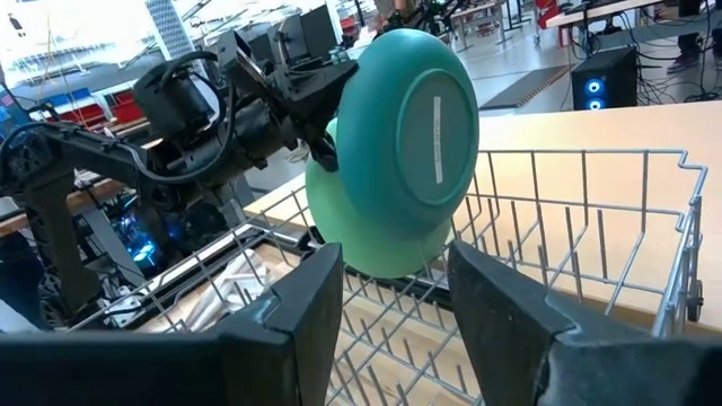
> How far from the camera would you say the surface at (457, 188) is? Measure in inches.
16.2 inches.
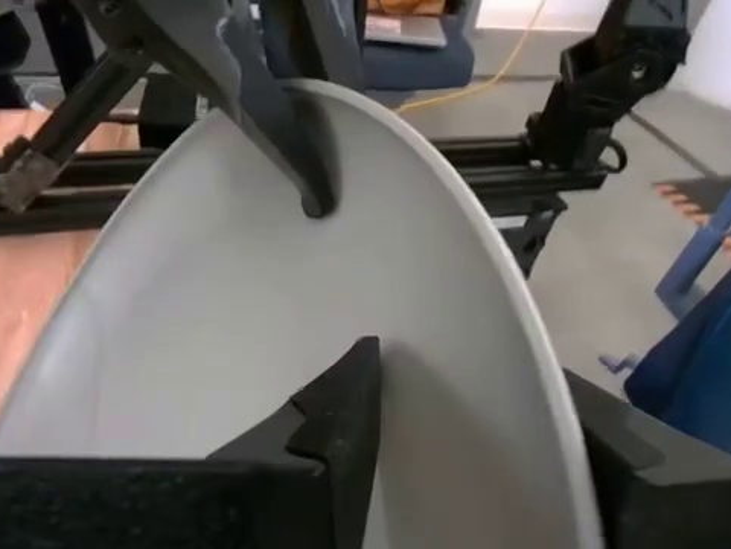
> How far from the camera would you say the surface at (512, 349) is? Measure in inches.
3.1 inches.
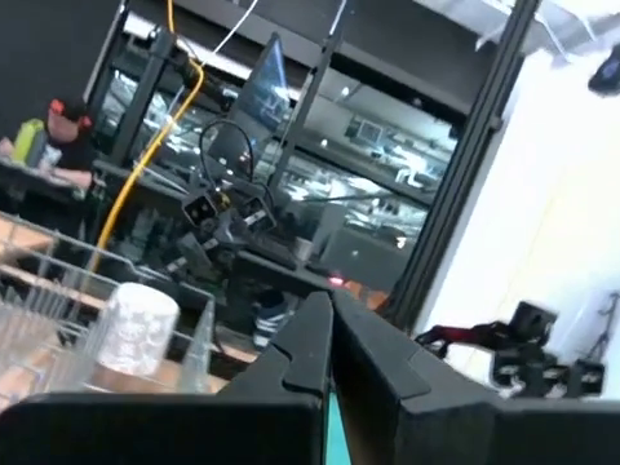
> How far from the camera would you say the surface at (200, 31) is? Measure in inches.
123.5 inches.
